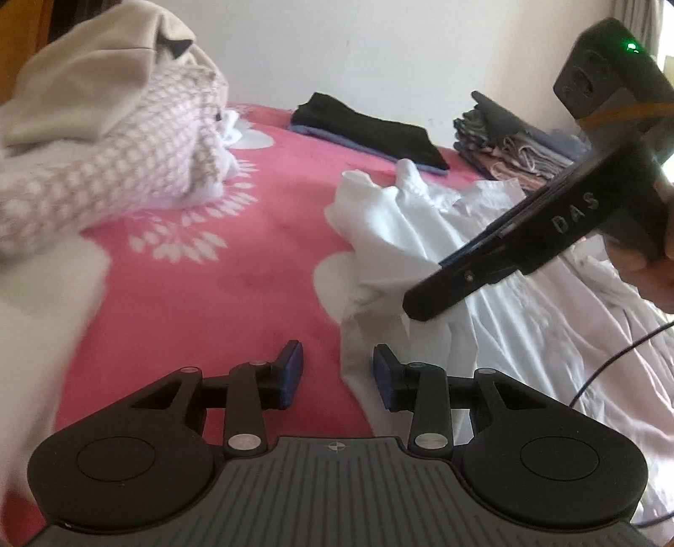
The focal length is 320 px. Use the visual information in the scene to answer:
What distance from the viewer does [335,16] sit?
1031 millimetres

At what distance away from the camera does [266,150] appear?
0.395 metres

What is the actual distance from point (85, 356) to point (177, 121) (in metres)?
0.179

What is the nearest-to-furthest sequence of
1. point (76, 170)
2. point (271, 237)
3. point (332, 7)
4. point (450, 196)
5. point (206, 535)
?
1. point (206, 535)
2. point (76, 170)
3. point (271, 237)
4. point (450, 196)
5. point (332, 7)

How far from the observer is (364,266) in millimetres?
190

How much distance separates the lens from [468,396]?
0.091m

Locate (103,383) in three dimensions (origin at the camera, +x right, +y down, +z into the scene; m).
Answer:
(-0.110, 0.049, 0.114)

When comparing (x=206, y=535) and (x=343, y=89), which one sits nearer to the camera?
(x=206, y=535)

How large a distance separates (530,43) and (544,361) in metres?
1.719

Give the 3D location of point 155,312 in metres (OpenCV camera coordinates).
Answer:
(-0.101, 0.018, 0.156)

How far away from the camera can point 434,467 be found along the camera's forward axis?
0.052m

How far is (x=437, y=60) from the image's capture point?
1162mm

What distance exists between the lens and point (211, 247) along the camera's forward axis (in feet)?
0.693

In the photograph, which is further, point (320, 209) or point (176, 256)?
point (320, 209)

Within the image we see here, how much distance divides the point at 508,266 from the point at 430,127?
1512 mm

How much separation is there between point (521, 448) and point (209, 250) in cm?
20.9

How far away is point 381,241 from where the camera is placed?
0.611 feet
